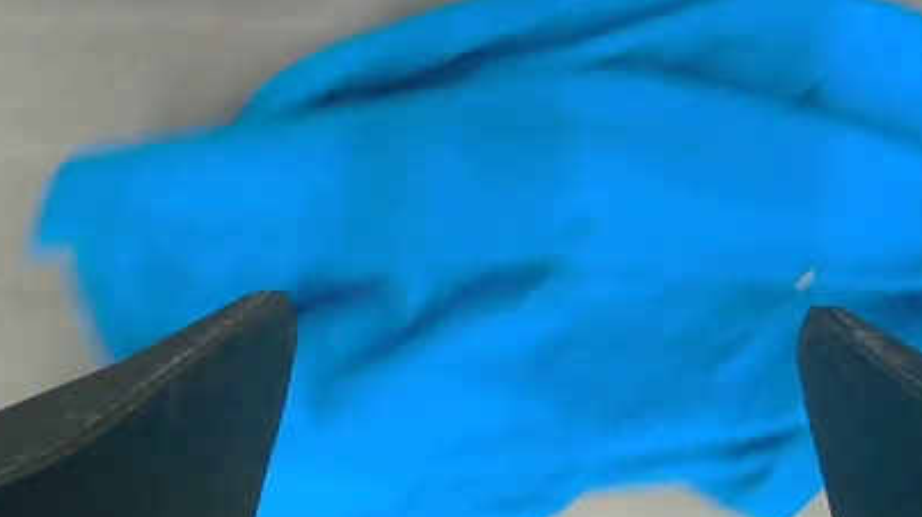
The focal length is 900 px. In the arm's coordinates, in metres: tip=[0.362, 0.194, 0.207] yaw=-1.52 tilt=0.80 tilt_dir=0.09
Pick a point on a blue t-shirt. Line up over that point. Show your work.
Blue t-shirt: pixel (621, 207)
Where the gripper would land: (562, 239)
Error right in the picture ≈ 0.020 m
Error up in the picture ≈ 0.011 m
Picture right, in the arm's axes = (cos(yaw), sin(yaw)) = (cos(-1.52), sin(-1.52)) = (0.051, -0.999)
Picture up, in the arm's axes = (-sin(yaw), cos(yaw)) = (0.999, 0.051)
Move = error right · picture right + error up · picture up = 0.020 · (0.051, -0.999) + 0.011 · (0.999, 0.051) = (0.012, -0.019) m
Goal = tip + move = (0.362, 0.194) + (0.012, -0.019) = (0.374, 0.175) m
Distance to move = √(0.012² + (-0.019)²) = 0.022 m
Lined up before moving (within 0.02 m)? 0.022 ≥ 0.02, so no
